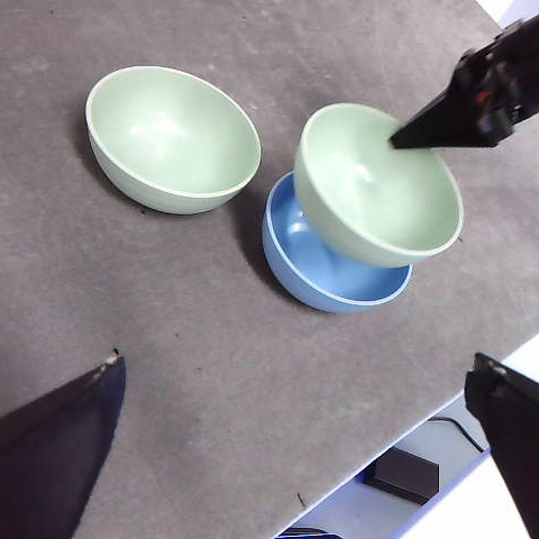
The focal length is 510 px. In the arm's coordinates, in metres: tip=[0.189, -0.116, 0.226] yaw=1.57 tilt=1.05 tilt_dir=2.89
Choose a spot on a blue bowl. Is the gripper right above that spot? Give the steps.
Blue bowl: at (341, 286)
Going straight down, the gripper lands at: (149, 528)
Gap right in the picture ≈ 0.132 m
Gap up in the picture ≈ 0.198 m
Picture right, in the arm's axes = (cos(yaw), sin(yaw)) = (cos(1.57), sin(1.57)) = (0.001, 1.000)
Picture up, in the arm's axes = (-sin(yaw), cos(yaw)) = (-1.000, 0.001)
Move = gap right × picture right + gap up × picture up = 0.132 × (0.001, 1.000) + 0.198 × (-1.000, 0.001) = (-0.198, 0.132) m
Target = tip + move = (0.189, -0.116) + (-0.198, 0.132) = (-0.009, 0.016) m
Length of the move = √((-0.198)² + 0.132²) = 0.238 m
Lined up (within 0.02 m)? 0.238 ≥ 0.02, so no
